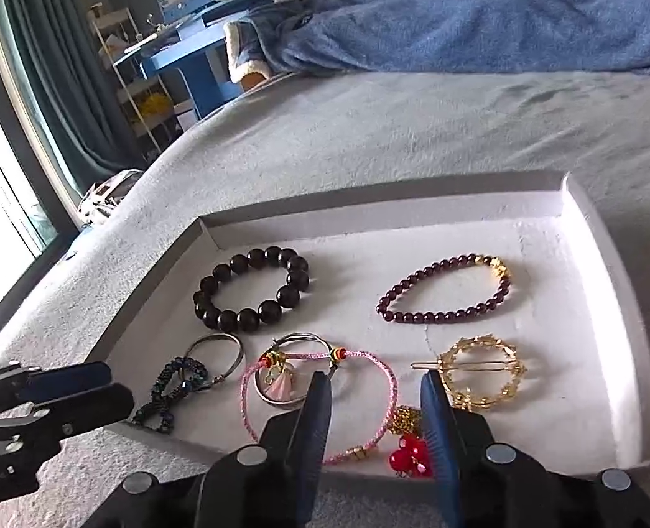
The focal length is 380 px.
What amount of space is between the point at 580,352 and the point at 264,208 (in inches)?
9.45

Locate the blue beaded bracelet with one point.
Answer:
(172,387)

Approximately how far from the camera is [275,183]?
42.5 cm

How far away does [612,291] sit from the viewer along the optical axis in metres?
0.136

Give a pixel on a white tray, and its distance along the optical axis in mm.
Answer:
(626,319), 120 mm

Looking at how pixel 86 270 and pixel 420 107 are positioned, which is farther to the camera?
pixel 420 107

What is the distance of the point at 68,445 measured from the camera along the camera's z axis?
206 millimetres

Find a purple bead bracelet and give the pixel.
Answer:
(440, 316)

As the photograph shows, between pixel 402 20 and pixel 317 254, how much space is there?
2.530ft

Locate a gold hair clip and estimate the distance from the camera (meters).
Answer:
(514, 381), 0.143 meters

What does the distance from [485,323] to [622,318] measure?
71 millimetres

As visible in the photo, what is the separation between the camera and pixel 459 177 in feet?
0.771

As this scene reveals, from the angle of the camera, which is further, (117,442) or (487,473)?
(117,442)

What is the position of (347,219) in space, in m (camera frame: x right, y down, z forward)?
(0.016, -0.033, 0.278)

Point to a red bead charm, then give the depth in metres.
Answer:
(404,459), 0.136 metres

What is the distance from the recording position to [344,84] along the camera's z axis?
0.781 metres

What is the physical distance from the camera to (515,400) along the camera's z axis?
0.466ft

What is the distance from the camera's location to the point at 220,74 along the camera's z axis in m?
1.838

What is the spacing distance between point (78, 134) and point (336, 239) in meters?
1.872

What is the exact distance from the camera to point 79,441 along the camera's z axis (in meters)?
0.206

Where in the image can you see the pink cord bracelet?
(365,359)

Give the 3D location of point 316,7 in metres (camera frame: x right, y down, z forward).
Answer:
(-0.050, -0.793, 0.992)
